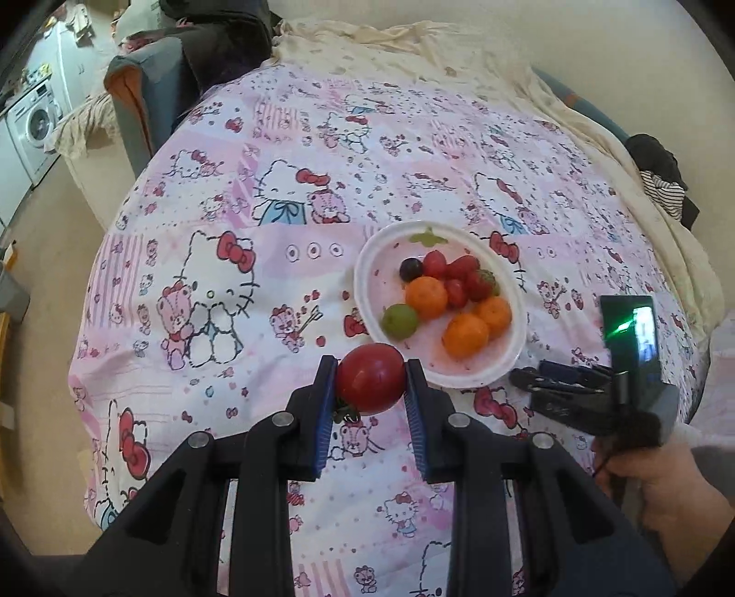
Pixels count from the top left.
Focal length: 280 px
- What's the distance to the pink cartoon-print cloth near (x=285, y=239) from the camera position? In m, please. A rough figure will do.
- 0.27 m
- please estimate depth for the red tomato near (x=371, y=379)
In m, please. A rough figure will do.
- 0.10 m
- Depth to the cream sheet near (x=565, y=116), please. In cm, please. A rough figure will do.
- 73 cm
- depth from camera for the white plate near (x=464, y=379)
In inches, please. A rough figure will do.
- 9 in
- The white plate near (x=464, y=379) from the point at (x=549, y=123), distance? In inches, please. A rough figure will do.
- 40 in
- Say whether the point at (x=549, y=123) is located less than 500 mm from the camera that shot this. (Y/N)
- N
